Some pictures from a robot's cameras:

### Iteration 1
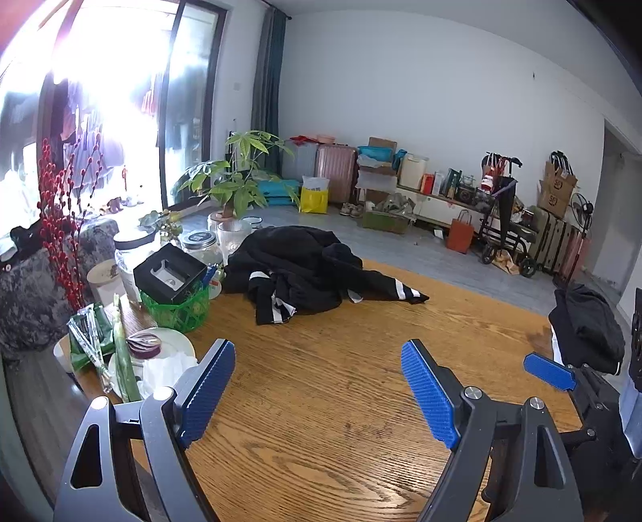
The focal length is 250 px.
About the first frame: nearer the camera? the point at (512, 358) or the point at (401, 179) The point at (512, 358).

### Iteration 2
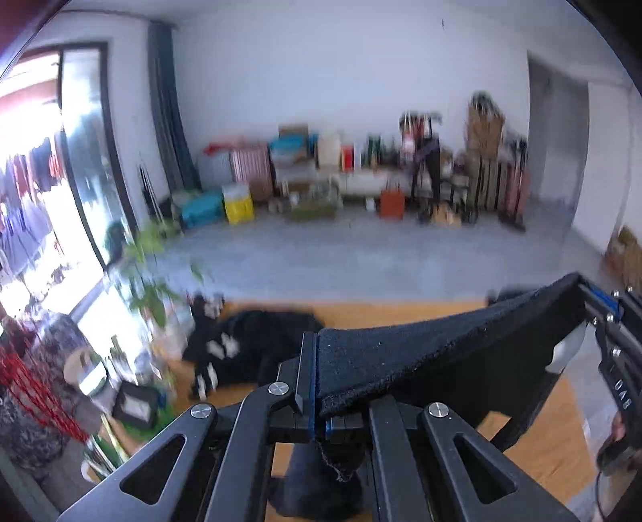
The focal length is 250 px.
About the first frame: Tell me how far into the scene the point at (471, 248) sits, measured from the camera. Roughly 2.02 m from the viewpoint.
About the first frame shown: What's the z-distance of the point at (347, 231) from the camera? About 2.03 m.
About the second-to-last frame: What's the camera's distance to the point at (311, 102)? About 2.35 m from the camera.
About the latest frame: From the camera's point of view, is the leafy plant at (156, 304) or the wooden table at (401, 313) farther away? My answer is the wooden table.
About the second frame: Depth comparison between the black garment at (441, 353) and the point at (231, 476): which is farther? The farther one is the black garment at (441, 353).
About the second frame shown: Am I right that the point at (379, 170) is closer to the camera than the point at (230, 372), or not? No
